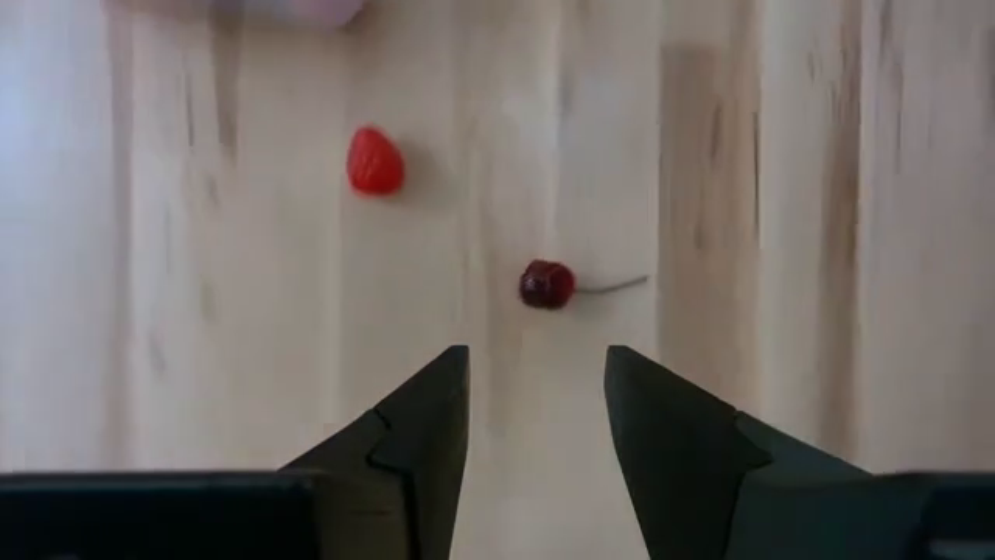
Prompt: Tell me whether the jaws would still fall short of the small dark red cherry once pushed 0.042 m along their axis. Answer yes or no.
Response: yes

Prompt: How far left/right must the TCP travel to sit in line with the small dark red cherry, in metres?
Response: right: 0.008

